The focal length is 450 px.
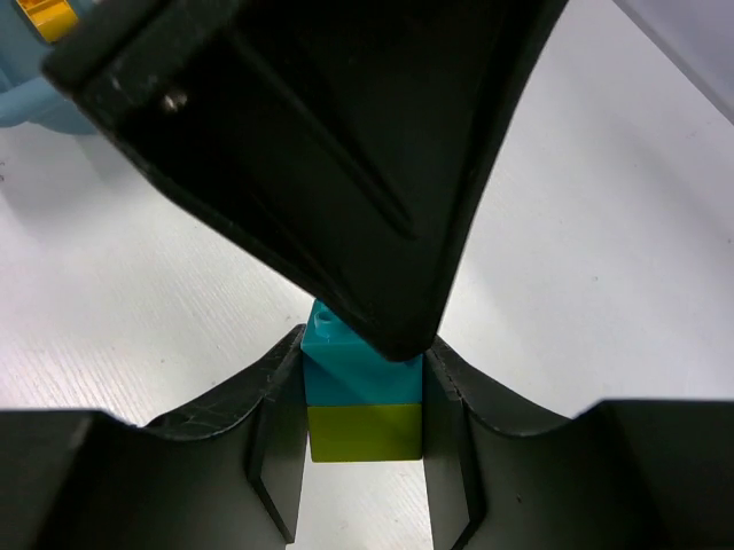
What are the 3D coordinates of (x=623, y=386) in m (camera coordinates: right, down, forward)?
(0.195, 0.085, 0.336)

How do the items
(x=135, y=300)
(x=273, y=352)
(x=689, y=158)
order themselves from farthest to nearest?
1. (x=689, y=158)
2. (x=135, y=300)
3. (x=273, y=352)

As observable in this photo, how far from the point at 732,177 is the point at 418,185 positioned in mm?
456

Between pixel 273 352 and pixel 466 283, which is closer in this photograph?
pixel 273 352

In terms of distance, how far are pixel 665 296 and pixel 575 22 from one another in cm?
27.3

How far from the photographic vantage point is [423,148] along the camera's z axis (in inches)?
2.81

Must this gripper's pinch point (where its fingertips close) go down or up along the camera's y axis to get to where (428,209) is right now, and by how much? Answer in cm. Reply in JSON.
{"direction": "up", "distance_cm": 3.2}

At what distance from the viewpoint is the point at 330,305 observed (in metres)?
0.091

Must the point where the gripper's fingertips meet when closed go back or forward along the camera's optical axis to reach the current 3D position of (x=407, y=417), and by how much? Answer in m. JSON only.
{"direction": "back", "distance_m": 0.026}

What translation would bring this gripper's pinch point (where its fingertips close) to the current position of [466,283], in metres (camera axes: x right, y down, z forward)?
(0.079, -0.013, 0.200)

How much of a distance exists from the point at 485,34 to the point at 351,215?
33mm

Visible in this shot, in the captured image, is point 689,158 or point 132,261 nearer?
point 132,261

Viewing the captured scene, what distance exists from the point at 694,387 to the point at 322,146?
39.1 cm

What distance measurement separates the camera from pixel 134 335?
319 millimetres

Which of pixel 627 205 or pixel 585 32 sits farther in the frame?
pixel 585 32

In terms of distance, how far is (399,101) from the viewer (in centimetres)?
6.6

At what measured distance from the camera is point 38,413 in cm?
3.4

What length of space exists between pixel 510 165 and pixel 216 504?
372 millimetres

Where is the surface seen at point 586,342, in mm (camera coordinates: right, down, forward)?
(171, 53, 343)

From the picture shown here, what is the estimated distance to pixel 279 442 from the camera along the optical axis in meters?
0.095

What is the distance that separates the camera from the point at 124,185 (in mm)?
349

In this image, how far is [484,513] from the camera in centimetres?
6.1

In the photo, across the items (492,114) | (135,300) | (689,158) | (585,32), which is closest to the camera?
(492,114)

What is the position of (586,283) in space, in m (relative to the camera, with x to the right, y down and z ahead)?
(0.177, 0.008, 0.356)

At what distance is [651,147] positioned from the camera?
0.397m

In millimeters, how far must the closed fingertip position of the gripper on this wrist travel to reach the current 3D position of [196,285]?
220

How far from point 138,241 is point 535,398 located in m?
0.316
